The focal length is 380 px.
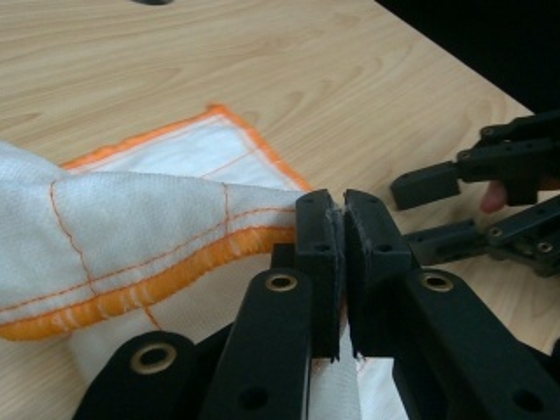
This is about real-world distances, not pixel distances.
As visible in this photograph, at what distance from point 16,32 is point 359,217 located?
0.934ft

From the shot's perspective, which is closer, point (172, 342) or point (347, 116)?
point (172, 342)

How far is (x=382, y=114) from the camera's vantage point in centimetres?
31.0

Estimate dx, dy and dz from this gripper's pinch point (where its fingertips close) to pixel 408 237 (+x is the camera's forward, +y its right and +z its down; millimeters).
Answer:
(89, 54, 7)

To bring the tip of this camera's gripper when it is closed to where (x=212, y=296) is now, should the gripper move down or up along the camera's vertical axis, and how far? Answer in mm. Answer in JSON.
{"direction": "down", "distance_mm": 34}

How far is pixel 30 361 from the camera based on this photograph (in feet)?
0.499

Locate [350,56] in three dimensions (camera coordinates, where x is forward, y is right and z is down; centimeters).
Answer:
(35.3, 6.7, -14.4)

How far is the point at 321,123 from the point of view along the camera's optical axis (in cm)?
28.3

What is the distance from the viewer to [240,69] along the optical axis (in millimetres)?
299

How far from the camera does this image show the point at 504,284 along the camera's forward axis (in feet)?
0.763

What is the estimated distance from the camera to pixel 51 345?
157 mm

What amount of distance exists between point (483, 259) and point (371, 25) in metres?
0.287

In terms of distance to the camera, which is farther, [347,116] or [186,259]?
[347,116]

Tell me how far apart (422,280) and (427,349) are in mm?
15

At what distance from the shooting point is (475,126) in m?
0.336

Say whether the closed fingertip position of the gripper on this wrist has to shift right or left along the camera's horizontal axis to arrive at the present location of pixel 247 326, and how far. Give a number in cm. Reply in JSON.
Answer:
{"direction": "left", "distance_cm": 2.1}

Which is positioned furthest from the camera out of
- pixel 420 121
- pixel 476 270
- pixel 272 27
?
pixel 272 27

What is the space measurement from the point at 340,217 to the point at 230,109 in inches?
7.39

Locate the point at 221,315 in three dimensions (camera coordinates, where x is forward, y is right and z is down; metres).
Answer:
(0.180, -0.027, 0.050)

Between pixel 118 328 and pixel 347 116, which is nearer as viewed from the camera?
pixel 118 328

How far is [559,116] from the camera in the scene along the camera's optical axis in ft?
0.688

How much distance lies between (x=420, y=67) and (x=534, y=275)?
232mm

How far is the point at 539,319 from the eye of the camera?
22.3cm

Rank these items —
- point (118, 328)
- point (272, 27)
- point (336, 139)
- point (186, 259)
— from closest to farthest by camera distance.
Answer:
point (186, 259)
point (118, 328)
point (336, 139)
point (272, 27)

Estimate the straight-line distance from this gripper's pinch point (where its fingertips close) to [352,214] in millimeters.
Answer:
18

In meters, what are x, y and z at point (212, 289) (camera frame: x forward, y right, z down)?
(0.186, -0.032, 0.039)

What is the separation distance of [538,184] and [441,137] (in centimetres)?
10.8
